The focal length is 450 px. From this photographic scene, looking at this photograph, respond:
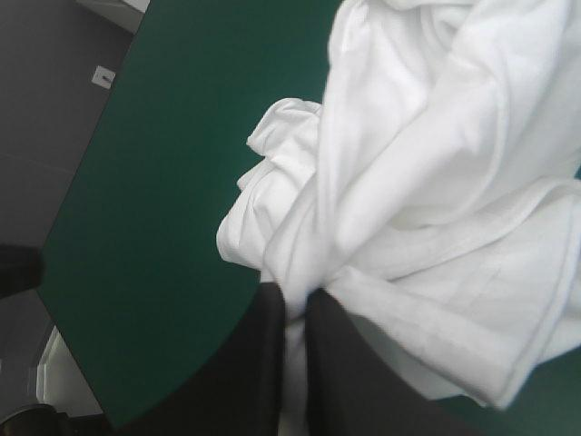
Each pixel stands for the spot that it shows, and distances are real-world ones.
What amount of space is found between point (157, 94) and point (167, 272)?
25.7 cm

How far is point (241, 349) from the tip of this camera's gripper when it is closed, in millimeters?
39

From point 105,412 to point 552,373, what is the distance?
1.522ft

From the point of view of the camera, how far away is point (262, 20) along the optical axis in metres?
0.51

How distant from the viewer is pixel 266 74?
1.581ft

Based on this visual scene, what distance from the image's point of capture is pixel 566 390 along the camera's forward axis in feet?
0.82

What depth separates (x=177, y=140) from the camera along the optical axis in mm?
560

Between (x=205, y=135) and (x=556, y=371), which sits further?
(x=205, y=135)

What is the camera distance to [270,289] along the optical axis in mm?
112

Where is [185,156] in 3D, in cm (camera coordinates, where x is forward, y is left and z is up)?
(54.0, 12.6, 4.8)

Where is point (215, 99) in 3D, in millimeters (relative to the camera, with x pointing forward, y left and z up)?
(530, 88, 115)

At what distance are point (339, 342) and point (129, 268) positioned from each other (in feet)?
1.70

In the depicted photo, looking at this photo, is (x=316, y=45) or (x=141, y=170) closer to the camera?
(x=316, y=45)

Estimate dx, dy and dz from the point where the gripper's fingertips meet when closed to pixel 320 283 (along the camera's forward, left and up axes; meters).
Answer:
(-0.006, -0.007, 0.010)

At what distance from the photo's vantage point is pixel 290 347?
0.11 m

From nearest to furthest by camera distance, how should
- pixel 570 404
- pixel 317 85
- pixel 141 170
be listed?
pixel 570 404 → pixel 317 85 → pixel 141 170

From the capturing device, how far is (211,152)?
0.51m

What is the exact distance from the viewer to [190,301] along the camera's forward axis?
1.539ft

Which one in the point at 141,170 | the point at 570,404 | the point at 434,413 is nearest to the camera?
the point at 434,413

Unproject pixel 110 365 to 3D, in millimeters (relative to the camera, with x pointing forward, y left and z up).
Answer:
(531, 211, -198)

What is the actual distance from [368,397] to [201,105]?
51.1 cm

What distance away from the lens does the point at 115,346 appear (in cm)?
53.4

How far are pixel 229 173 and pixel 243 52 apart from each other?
0.480 ft

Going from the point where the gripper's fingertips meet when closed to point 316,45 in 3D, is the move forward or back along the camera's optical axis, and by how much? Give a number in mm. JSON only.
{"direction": "forward", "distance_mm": 324}

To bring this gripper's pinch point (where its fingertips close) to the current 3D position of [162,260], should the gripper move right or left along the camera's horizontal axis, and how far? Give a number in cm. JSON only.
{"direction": "left", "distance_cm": 14.9}

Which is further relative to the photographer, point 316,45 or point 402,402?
point 316,45

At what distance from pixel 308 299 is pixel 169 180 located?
0.47 m
